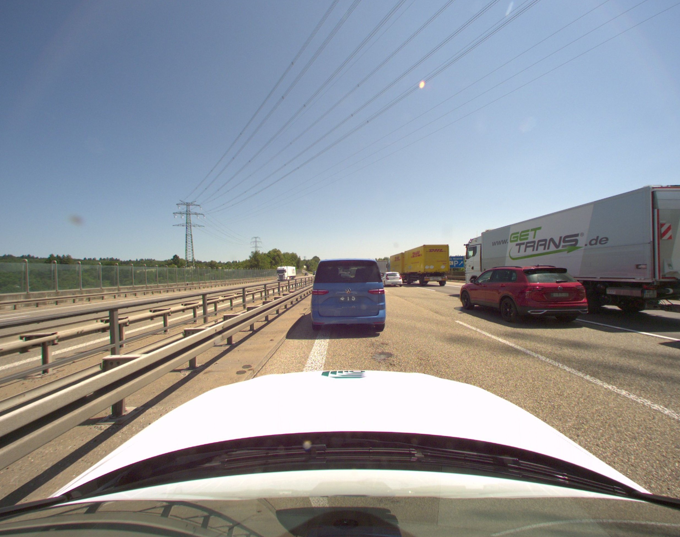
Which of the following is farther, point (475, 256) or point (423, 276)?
point (423, 276)

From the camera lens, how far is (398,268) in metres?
36.6

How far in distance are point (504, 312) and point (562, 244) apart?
13.2 feet

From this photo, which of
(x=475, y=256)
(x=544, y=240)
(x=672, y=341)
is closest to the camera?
(x=672, y=341)

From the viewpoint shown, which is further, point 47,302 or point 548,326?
point 47,302

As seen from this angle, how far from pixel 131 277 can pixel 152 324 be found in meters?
27.1

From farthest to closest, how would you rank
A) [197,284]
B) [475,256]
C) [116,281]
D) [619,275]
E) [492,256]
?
[197,284] > [116,281] > [475,256] > [492,256] > [619,275]

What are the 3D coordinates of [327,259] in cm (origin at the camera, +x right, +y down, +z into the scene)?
(-32, -22, 665)

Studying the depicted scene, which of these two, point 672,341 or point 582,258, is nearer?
point 672,341

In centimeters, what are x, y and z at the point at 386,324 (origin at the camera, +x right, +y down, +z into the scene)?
(129, 153, 740)

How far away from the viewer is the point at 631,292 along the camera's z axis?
24.7ft

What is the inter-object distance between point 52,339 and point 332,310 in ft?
15.6

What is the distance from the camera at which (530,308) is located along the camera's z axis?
7039 mm

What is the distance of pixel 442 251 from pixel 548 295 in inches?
777

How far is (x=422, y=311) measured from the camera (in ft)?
32.8

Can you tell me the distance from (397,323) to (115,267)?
1287 inches

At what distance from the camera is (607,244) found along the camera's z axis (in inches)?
316

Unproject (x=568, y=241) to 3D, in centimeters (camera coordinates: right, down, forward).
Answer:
(812, -96, 949)

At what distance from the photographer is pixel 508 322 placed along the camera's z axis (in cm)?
775

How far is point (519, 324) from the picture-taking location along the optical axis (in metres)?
7.40

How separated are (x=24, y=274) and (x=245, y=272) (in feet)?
151

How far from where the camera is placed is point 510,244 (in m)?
12.6

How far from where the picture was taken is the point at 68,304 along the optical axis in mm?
21594
